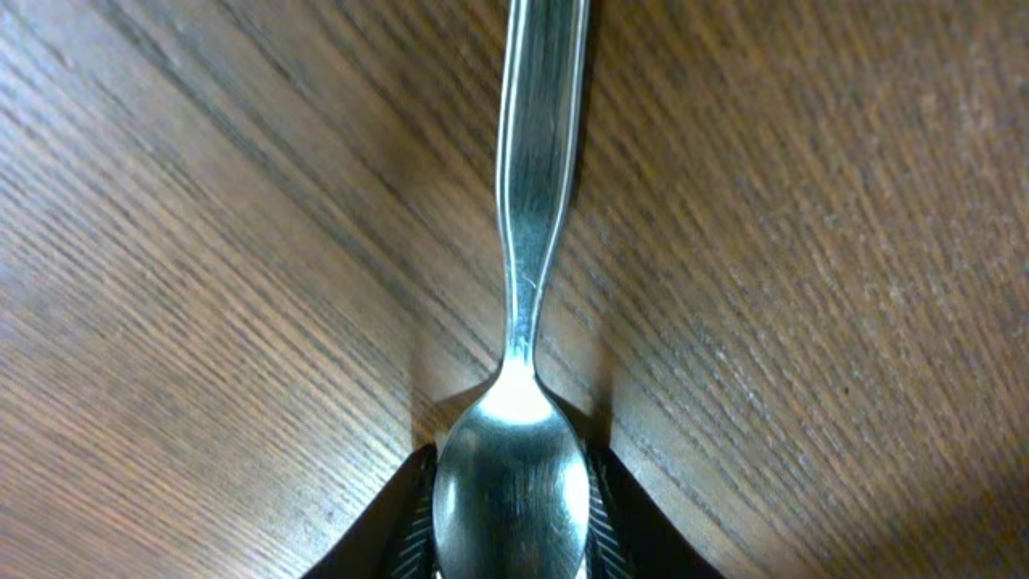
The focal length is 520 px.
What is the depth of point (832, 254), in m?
0.08
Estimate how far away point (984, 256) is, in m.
0.08
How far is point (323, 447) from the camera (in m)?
0.10
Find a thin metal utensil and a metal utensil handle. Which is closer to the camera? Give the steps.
Thin metal utensil: at (512, 481), depth: about 8.8 cm
Metal utensil handle: at (549, 34), depth: about 6.5 cm
Comparison: 6.5 < 8.8
Closer to the camera: metal utensil handle
